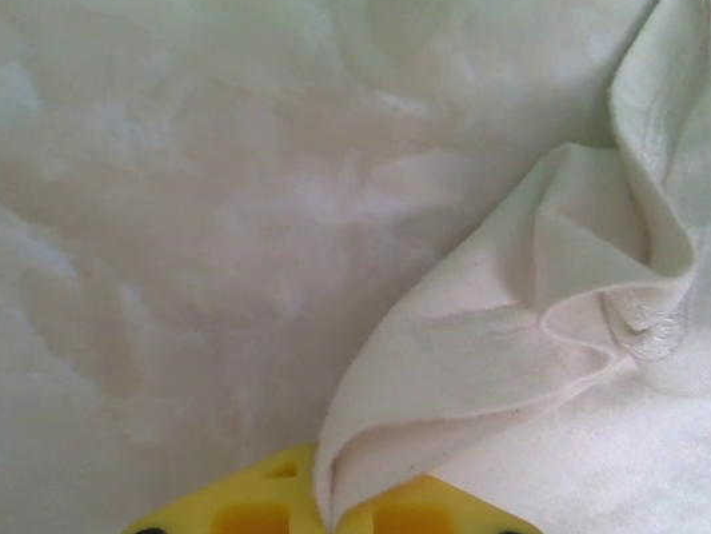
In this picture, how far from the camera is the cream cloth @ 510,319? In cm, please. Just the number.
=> 12.1
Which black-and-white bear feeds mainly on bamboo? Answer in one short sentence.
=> The giant panda feeds mainly on bamboo.
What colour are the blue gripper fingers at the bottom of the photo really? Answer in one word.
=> Yellow
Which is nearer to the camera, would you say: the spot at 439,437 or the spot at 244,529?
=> spot at 244,529
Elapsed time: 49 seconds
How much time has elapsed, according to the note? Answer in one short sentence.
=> 49 seconds have elapsed.
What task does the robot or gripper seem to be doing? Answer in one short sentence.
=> It seems to be gripping and folding or moving a piece of fabric.
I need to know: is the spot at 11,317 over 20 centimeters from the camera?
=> No
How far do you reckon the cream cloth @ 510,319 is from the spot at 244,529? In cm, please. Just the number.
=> 7.5
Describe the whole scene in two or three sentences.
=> A piece of plain, pale fabric lies folded and rumpled on the right, with some stitching visible along it. Beneath it is a smooth, mottled surface with a marble-like pattern. Yellow gripper fingers at the bottom edge meet at a raised corner of the fabric.
